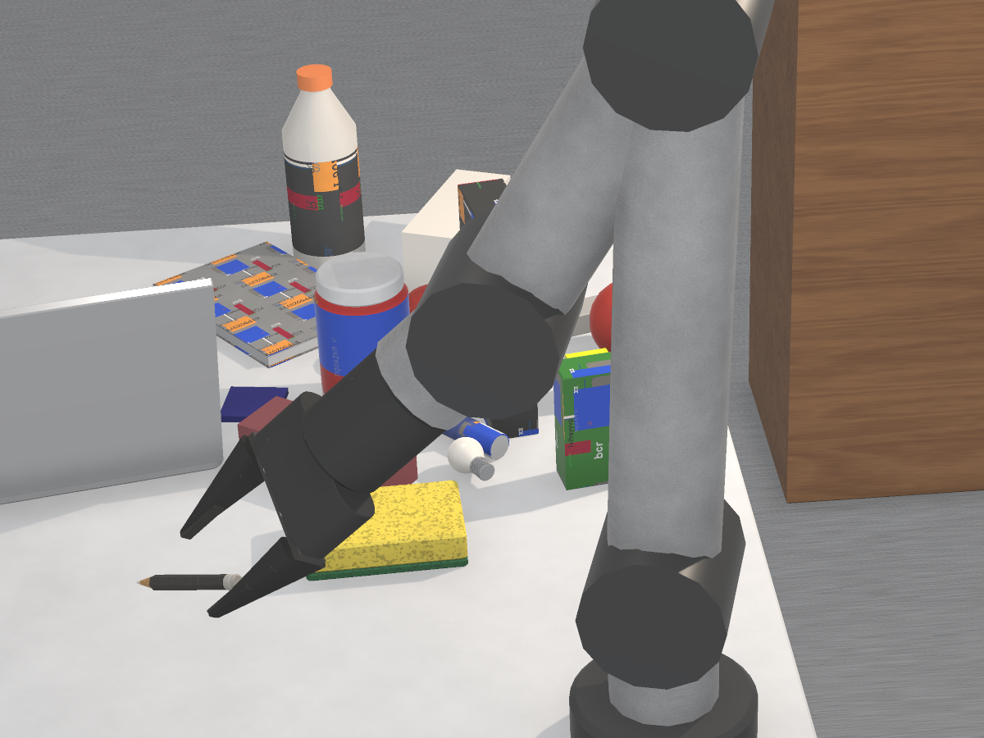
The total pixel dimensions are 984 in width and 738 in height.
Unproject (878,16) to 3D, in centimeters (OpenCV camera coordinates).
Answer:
(47.8, -43.5, 283.9)

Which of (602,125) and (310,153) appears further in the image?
(310,153)

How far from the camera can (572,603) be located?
1568 mm

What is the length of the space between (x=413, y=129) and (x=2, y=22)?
1.134m

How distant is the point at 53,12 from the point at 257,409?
11.166 feet

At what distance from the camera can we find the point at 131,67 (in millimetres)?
4717

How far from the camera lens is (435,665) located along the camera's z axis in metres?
1.514

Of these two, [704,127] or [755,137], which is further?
[755,137]

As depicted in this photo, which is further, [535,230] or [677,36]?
[535,230]

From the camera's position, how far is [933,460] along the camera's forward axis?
316.3 centimetres

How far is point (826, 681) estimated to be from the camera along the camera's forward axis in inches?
111.67

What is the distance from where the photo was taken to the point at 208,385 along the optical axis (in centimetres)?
166.0

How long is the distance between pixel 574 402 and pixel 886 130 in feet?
4.502

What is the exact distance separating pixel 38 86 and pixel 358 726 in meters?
3.390

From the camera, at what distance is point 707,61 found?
3.807 feet

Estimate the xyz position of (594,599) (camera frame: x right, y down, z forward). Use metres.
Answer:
(0.060, 0.135, 1.340)

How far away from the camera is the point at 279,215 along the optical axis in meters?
4.072
